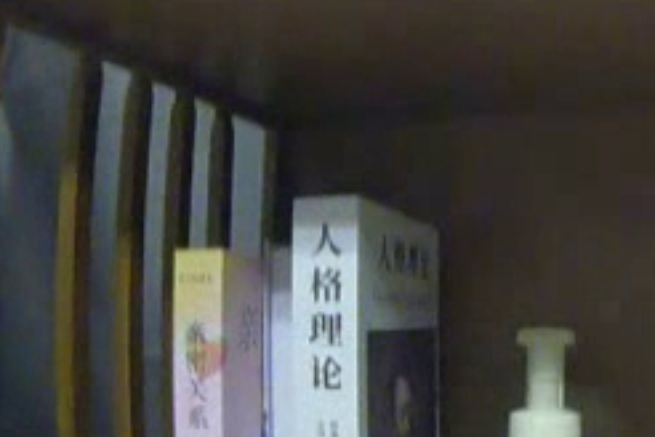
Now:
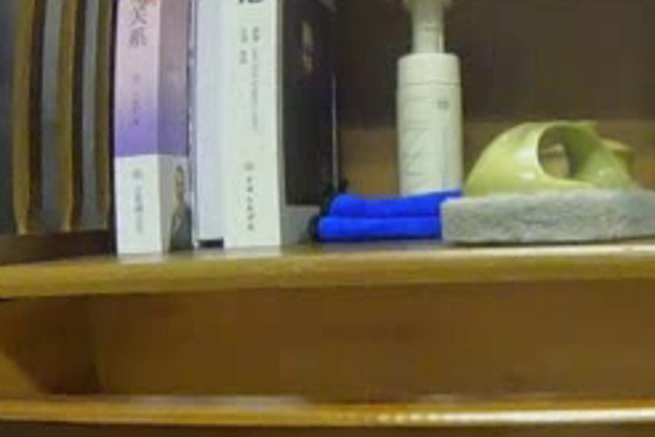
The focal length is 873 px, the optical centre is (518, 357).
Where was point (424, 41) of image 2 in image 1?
[541, 395]
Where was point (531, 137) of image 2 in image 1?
out of view
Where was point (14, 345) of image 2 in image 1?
out of view
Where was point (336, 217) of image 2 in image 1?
out of view
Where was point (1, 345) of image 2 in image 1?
out of view
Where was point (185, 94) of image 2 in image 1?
out of view
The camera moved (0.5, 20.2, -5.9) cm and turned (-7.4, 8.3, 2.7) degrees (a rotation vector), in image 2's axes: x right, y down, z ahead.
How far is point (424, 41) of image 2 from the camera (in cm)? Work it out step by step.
Match in image 1: (541, 395)
Lens distortion: too large to triangulate
Depth ~ 55.8 cm
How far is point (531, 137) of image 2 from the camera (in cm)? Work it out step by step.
Match in image 1: out of view, so can't triangulate
Depth ~ 36.5 cm
